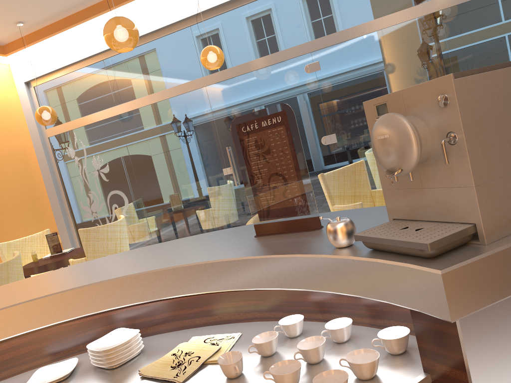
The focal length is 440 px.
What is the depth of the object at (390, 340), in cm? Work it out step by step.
Edge pixels: (371, 341), (408, 341)
Actual size ≈ 9.1 cm
Size in pixels = 408 - 371 = 37 px
Distance = focal length · actual size / size in pixels = 440 · 9.1 / 37 = 108.2 cm
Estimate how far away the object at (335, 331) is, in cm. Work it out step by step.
Edge pixels: (321, 333), (351, 333)
Actual size ≈ 8.3 cm
Size in pixels = 351 - 321 = 30 px
Distance = focal length · actual size / size in pixels = 440 · 8.3 / 30 = 121.7 cm
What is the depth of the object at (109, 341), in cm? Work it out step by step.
Edge pixels: (92, 350), (136, 329)
Actual size ≈ 16.5 cm
Size in pixels = √((136 - 92)² + (350 - 329)²) = 49 px
Distance = focal length · actual size / size in pixels = 440 · 16.5 / 49 = 148.2 cm
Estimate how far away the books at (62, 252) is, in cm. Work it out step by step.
Edge pixels: (42, 258), (74, 249)
Actual size ≈ 45.3 cm
Size in pixels = √((74 - 42)² + (258 - 249)²) = 33 px
Distance = focal length · actual size / size in pixels = 440 · 45.3 / 33 = 604.0 cm
